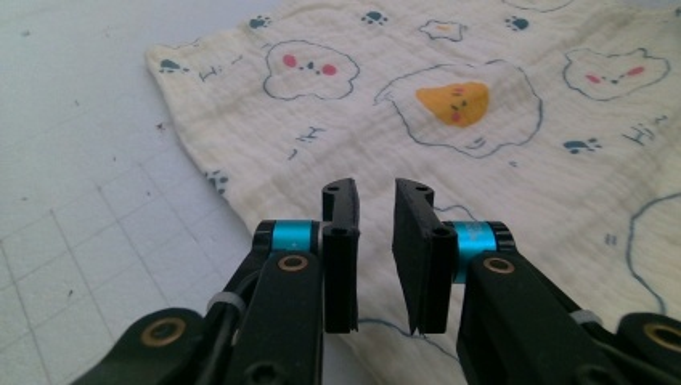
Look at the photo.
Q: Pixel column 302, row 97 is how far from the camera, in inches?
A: Approx. 8 inches.
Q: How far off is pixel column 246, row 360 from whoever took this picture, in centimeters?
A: Approx. 5 centimeters.
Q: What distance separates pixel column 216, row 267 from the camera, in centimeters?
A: Approx. 13 centimeters.
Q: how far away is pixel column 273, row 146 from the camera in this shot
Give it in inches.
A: Approx. 7 inches.
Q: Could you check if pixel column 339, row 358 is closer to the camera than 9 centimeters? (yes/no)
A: No.
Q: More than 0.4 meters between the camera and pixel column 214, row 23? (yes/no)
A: No.
